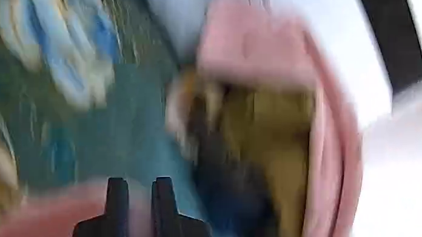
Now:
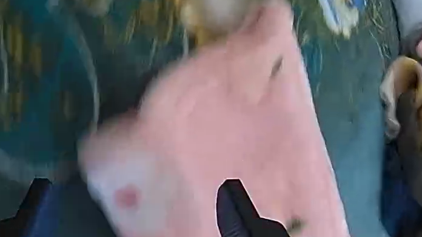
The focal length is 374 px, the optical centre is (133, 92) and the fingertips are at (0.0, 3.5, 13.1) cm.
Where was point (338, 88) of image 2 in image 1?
[104, 158]
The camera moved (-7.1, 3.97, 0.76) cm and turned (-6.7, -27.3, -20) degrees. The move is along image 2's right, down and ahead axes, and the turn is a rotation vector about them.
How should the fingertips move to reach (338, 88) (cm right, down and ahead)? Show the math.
Same point in image 1: (104, 158)
Lens distortion: too large to triangulate
Depth by eye ≈ 29.9 cm
Right of the camera ≈ 18.4 cm
Down from the camera ≈ -0.4 cm
From the fingertips = (right, down, depth) - fingertips = (18.4, -0.4, 29.9) - (0.0, 3.5, 13.1) = (18.4, -3.9, 16.8) cm
Between the fingers? no
